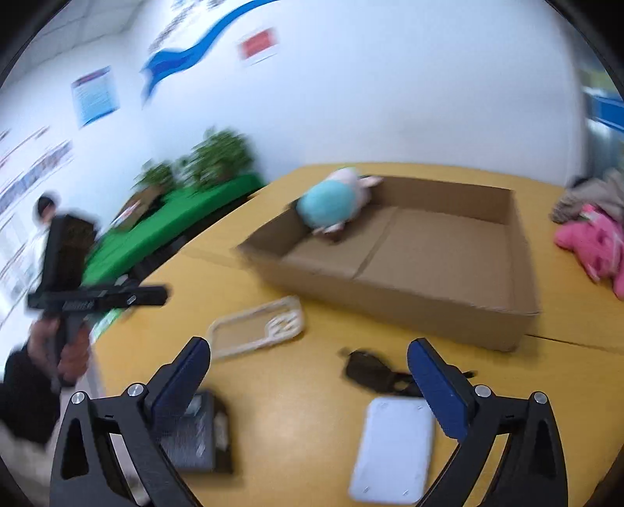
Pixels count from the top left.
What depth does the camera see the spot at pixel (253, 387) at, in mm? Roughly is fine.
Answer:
Somewhere near 266 mm.
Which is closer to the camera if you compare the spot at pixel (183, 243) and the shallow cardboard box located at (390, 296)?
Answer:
The closer one is the shallow cardboard box located at (390, 296).
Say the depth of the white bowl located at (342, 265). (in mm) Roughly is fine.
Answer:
This image doesn't seem to have a white bowl in it.
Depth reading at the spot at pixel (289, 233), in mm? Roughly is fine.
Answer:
Depth: 482 mm.
